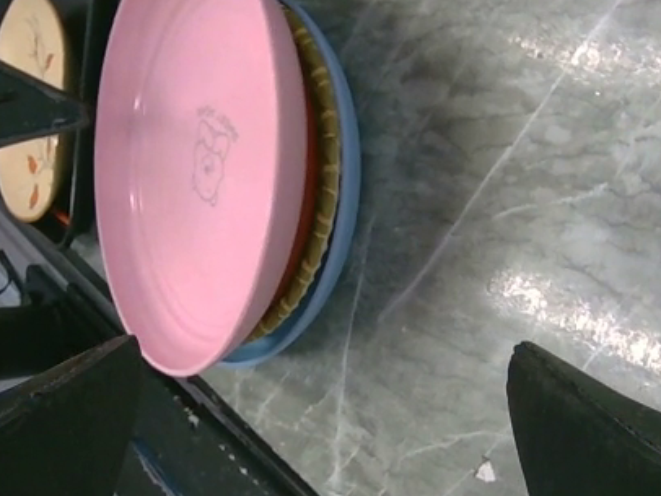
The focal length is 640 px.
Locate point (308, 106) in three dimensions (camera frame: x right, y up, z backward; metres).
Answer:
(-0.009, 0.060, -0.273)

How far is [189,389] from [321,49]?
256 millimetres

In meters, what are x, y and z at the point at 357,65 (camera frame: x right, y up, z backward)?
(0.013, 0.085, -0.303)

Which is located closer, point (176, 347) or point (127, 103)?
point (176, 347)

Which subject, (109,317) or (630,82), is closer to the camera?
(630,82)

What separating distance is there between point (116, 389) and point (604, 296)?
16.1 cm

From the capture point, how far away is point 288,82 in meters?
0.236

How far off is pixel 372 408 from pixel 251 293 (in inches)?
3.83

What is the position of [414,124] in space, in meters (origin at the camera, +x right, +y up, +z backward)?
(0.036, 0.053, -0.277)

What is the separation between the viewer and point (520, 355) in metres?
0.139

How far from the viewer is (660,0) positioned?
20.2 centimetres

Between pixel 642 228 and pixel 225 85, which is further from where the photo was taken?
pixel 225 85

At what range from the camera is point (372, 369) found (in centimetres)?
29.7

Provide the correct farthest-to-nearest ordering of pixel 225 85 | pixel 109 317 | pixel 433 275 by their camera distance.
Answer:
1. pixel 109 317
2. pixel 225 85
3. pixel 433 275

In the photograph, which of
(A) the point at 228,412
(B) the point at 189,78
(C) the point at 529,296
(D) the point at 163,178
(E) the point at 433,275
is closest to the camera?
(C) the point at 529,296

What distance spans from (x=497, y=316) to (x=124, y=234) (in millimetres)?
213

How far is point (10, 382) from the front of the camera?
53.1cm

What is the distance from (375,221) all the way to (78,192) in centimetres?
31.1

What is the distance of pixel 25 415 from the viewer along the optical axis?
3.81 inches

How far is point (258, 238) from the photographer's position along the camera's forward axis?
278 millimetres

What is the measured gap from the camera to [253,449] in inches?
14.98

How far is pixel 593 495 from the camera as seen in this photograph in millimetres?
95

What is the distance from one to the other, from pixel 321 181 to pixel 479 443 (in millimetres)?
126
